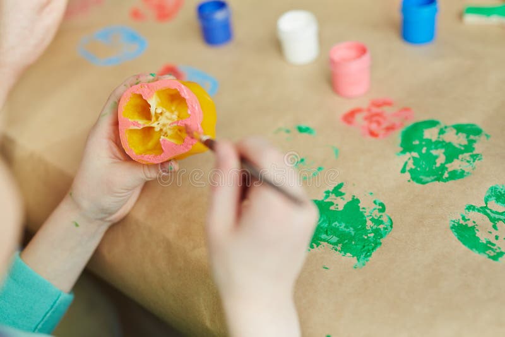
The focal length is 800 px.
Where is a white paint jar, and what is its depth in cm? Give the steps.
Location: (298, 36)
Opposite edges: (293, 10), (303, 64)
Size in the image = sqrt((303 - 293)^2 + (64 - 10)^2) = 55 px
True size: about 5.0 cm
Depth = focal length * true size / size in the image = 800 * 5.0 / 55 = 72.7 cm
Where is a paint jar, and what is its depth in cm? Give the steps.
Location: (350, 69)
Opposite edges: (349, 41), (351, 96)
Size in the image = sqrt((351 - 349)^2 + (96 - 41)^2) = 55 px
True size: about 4.7 cm
Depth = focal length * true size / size in the image = 800 * 4.7 / 55 = 68.4 cm
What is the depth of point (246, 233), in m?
0.494
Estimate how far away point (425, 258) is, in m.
0.560
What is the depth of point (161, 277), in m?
0.625
